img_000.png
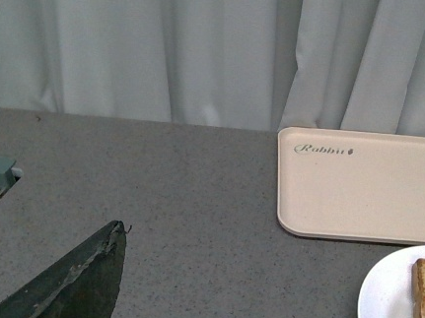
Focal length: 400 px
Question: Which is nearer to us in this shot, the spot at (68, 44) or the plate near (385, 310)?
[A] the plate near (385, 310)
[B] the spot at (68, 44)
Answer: A

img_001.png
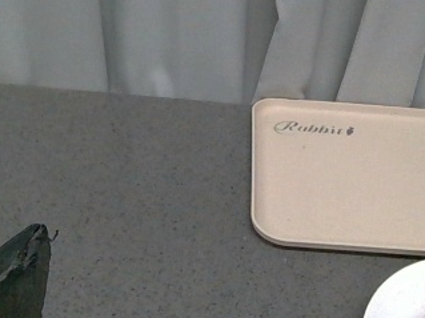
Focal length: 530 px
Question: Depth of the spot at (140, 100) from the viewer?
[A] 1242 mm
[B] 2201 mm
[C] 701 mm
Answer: C

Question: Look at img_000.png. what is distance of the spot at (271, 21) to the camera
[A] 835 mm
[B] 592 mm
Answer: B

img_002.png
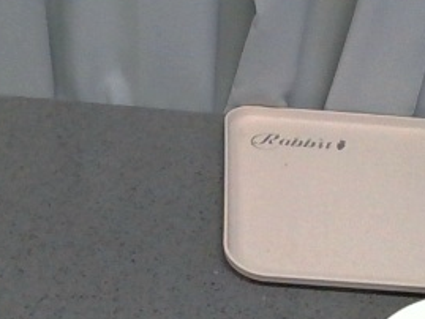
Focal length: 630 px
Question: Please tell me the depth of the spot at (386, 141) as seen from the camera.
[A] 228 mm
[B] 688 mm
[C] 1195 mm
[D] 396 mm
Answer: B

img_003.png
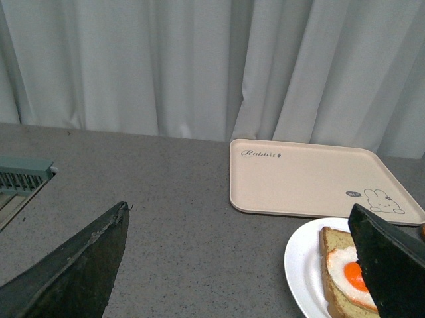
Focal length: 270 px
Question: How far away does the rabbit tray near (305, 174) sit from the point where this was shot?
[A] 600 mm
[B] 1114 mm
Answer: A

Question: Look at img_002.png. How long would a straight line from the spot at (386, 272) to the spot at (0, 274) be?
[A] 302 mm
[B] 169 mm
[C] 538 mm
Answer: A

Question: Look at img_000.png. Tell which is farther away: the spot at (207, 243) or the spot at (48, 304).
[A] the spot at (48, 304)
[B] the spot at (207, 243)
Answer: B

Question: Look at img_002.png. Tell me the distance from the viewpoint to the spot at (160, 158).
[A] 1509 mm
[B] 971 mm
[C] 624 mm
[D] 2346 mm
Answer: C

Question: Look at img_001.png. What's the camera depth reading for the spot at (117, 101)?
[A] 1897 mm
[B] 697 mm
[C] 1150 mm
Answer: B

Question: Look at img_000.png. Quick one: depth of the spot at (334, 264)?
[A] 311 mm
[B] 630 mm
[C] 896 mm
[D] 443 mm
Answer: D

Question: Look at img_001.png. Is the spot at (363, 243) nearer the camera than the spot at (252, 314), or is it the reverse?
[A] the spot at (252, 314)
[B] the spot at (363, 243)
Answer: A

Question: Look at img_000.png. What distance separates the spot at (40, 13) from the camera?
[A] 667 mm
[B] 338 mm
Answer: A

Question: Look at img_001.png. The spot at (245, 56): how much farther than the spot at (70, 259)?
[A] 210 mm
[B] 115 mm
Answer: A

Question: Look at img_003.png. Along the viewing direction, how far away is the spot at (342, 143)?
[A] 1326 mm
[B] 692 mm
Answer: B

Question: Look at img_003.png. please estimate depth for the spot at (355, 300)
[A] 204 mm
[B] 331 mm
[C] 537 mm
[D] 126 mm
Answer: B

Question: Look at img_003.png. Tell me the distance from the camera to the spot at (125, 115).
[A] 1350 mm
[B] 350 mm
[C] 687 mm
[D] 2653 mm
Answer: C

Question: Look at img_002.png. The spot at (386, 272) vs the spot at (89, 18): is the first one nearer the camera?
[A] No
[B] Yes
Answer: B

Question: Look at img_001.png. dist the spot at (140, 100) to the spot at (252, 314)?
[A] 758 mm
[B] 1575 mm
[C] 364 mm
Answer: C

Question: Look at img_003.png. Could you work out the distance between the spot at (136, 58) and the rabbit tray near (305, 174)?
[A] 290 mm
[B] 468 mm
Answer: B

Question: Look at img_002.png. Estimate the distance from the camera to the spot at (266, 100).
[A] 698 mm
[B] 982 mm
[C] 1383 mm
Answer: A

